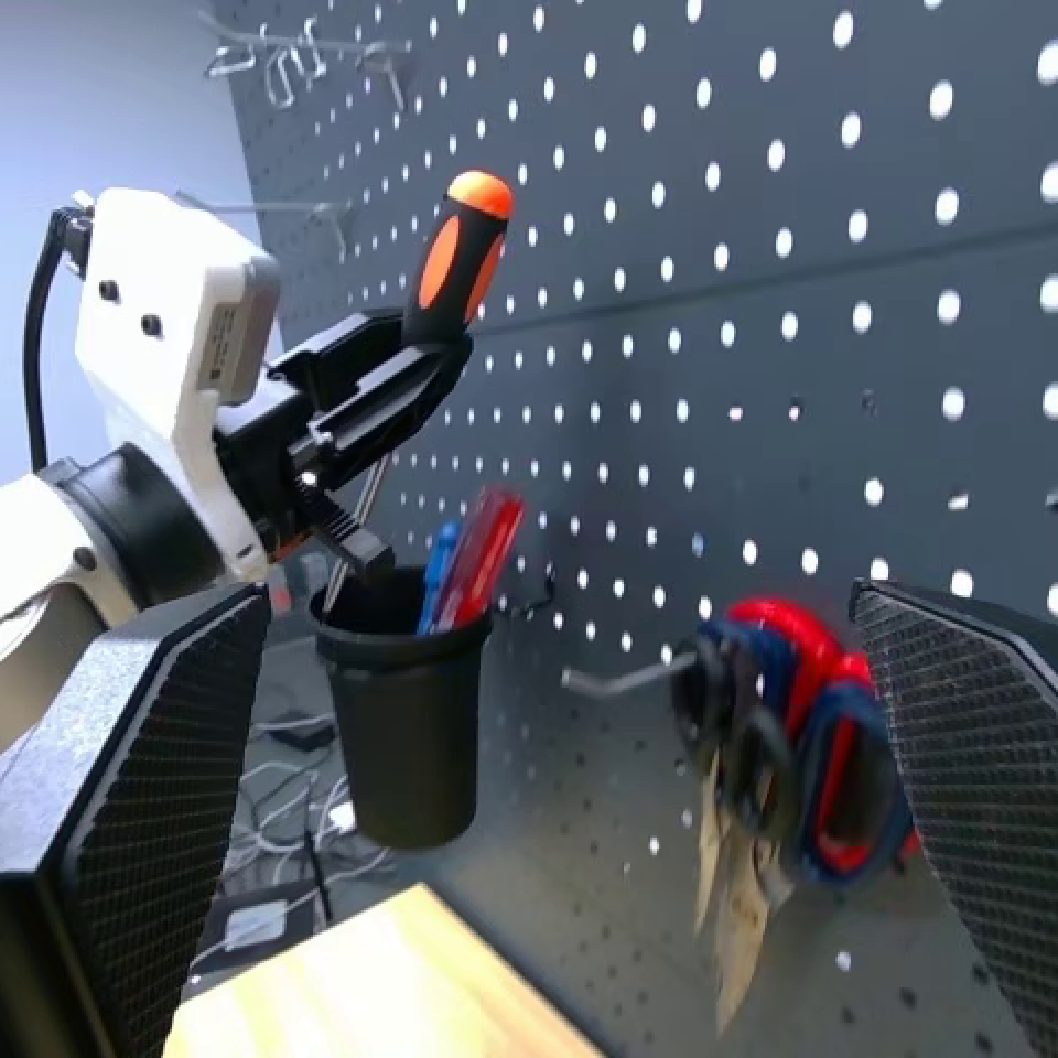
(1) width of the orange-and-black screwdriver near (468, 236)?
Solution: around 0.9 in
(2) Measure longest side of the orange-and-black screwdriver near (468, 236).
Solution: around 2.1 in
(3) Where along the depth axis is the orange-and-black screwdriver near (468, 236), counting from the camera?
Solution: around 10.3 in
